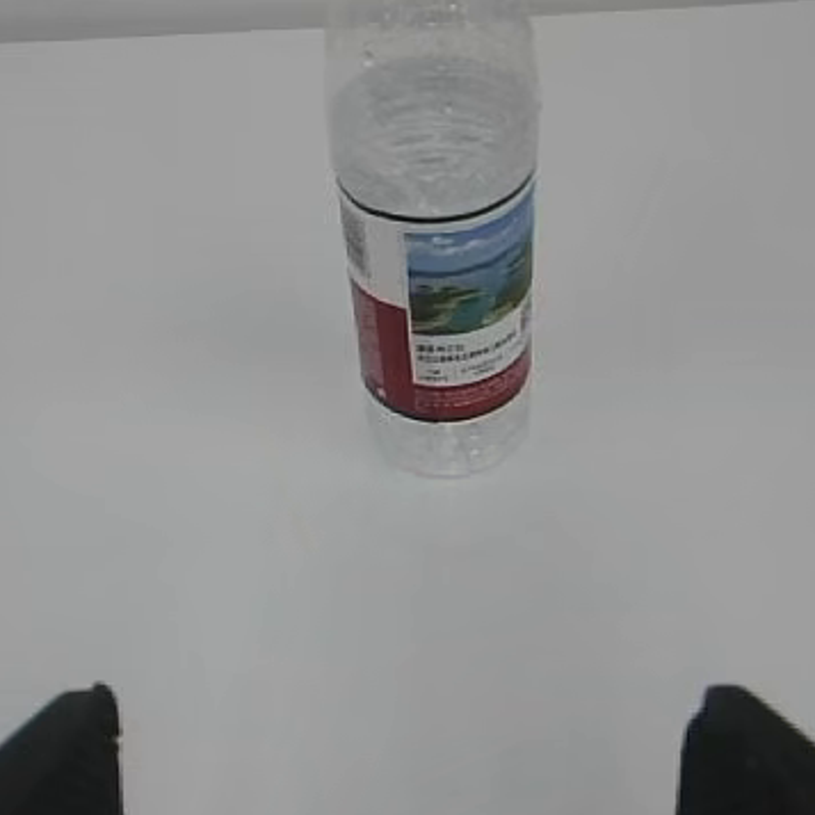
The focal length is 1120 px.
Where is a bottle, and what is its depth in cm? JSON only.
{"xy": [430, 65], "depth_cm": 30.5}
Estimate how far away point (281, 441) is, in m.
0.44
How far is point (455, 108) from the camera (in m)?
0.31
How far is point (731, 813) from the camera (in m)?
0.10
